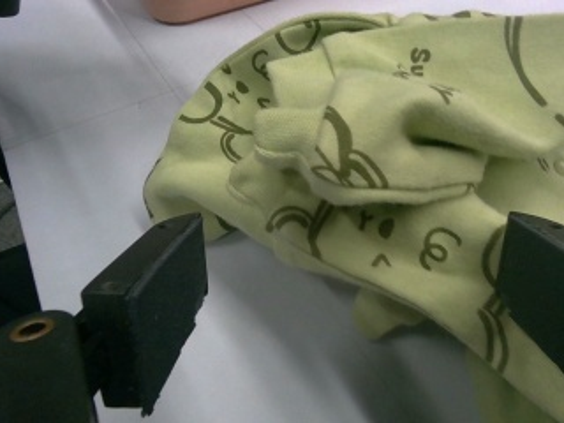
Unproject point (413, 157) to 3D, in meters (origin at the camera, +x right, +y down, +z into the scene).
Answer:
(0.034, -0.014, 0.096)

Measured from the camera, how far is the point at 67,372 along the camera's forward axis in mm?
55

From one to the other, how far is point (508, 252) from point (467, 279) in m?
0.01

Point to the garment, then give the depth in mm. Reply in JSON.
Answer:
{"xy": [402, 150], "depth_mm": 96}

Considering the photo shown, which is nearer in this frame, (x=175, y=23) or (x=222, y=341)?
(x=222, y=341)

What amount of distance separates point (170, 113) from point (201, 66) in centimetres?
5.5

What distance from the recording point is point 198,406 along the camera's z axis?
155mm

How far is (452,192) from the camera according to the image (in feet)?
0.33

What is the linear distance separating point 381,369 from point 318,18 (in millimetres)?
142

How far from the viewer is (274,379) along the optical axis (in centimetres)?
15.8

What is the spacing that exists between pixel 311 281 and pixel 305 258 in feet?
0.23

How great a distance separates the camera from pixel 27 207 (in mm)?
219

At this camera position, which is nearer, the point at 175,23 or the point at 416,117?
the point at 416,117

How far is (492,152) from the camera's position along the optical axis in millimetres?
100

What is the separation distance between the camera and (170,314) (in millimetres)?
79

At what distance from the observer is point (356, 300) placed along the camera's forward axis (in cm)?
16.2

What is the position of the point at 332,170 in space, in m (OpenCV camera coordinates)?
(0.012, -0.010, 0.092)

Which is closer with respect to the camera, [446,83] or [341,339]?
[446,83]
